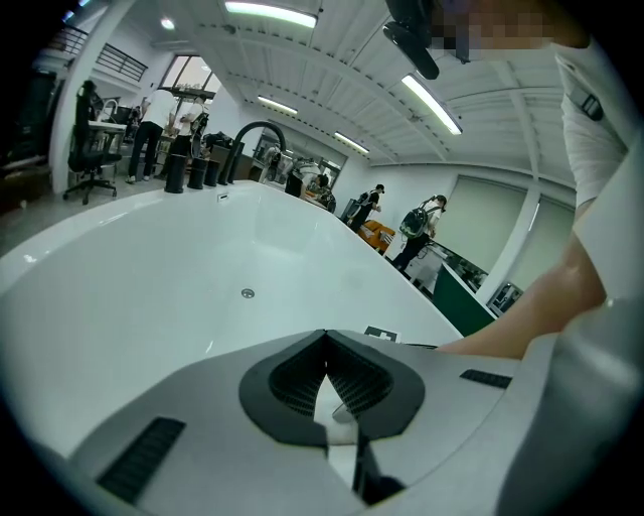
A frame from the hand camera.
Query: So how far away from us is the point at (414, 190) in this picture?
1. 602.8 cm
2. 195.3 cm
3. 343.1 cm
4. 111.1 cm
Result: 3
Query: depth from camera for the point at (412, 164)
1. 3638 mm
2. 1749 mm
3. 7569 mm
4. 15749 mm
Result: 1
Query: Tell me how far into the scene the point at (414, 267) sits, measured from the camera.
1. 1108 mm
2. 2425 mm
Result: 2
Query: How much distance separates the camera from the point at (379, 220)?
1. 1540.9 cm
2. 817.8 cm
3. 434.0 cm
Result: 3
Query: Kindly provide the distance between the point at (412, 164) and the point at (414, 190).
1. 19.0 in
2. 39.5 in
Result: 2
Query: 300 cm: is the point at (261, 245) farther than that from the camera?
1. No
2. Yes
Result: 1
